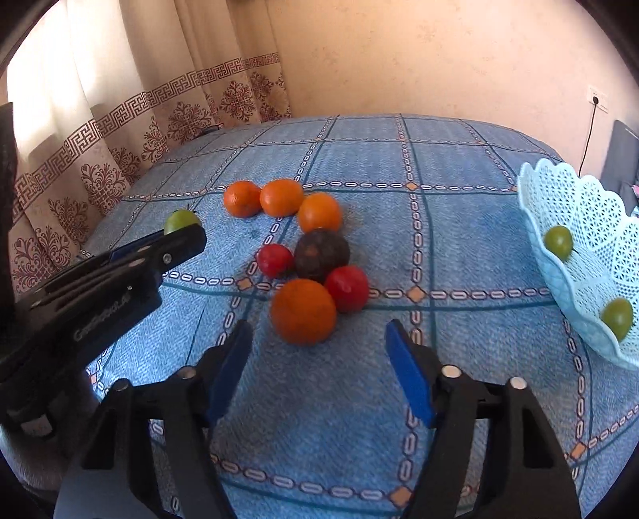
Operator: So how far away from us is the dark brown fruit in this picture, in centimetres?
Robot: 16.2 cm
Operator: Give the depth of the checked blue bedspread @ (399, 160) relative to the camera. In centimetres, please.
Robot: 26.3 cm
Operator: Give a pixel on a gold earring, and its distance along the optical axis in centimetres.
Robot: I don't see a gold earring.
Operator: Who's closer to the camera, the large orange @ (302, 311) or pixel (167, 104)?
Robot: the large orange @ (302, 311)
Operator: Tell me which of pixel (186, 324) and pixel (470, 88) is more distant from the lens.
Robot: pixel (470, 88)
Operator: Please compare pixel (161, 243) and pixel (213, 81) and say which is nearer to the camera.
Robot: pixel (161, 243)
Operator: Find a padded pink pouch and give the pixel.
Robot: I'd need a view that shows the padded pink pouch, and this one doesn't.
